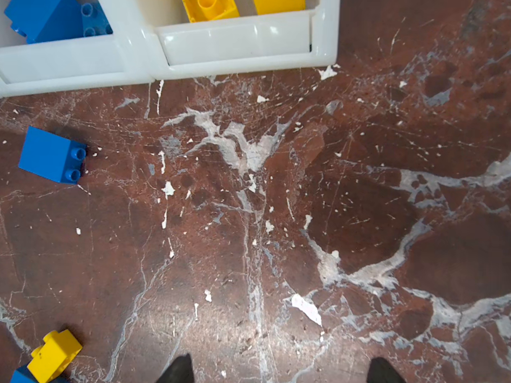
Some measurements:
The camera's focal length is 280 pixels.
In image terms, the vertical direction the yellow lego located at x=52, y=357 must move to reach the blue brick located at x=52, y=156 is up.
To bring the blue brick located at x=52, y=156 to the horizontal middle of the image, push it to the right.
